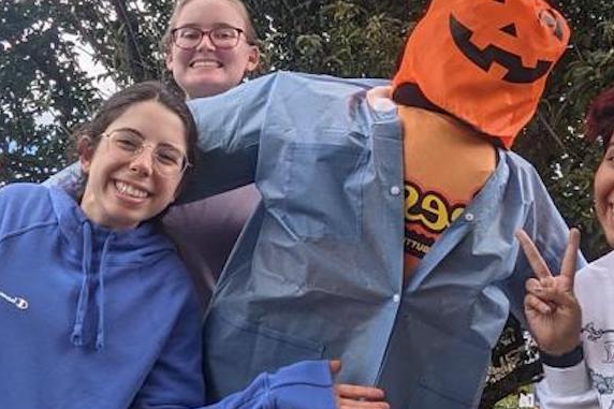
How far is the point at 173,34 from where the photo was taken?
7.91ft

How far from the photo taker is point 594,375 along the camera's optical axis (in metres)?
1.86

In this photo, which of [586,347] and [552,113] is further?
[552,113]

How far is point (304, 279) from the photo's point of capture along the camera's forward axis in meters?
1.85

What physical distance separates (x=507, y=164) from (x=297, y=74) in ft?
1.61

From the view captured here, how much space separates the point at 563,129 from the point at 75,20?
6.51 feet

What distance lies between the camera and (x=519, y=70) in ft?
6.26

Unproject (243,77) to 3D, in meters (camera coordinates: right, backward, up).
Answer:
(-0.17, -2.46, 0.34)

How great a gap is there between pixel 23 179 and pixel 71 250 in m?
1.95

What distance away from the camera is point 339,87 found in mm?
2002

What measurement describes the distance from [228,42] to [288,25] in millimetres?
1326

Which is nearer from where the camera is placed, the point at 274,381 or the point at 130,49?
the point at 274,381

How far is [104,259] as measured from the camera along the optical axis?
5.92ft

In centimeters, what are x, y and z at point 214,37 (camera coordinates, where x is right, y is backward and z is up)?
(-24, -236, 43)

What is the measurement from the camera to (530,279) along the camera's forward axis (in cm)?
197

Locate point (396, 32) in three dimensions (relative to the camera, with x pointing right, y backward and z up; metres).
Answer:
(0.31, -3.24, 0.60)

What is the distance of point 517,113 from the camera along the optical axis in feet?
6.44

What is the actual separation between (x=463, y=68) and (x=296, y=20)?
5.99 feet

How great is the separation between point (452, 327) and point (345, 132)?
45 cm

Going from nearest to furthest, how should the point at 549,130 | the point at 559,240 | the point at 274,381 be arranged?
the point at 274,381
the point at 559,240
the point at 549,130

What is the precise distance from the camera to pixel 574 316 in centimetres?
186

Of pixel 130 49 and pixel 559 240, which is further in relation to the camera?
pixel 130 49

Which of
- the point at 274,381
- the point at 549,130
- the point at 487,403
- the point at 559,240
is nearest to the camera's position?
the point at 274,381
